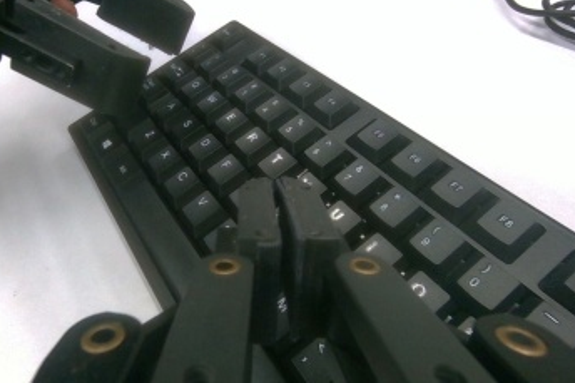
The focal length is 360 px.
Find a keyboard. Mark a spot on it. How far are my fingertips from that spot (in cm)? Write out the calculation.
Where the fingertips would meet: at (270, 203), depth ≈ 11.2 cm
Keyboard: at (241, 117), depth ≈ 18.2 cm
Forward = object depth − fingertip depth = 18.2 − 11.2 = 7.0 cm
Right of the fingertips ≈ -0.9 cm
Down from the fingertips ≈ -3.9 cm
Distance = √(forward² + right² + down²) = √(7.0² + (-0.9)² + (-3.9)²) = 8.1 cm
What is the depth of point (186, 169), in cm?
17.2
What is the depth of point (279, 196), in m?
0.093
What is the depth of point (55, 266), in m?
0.181
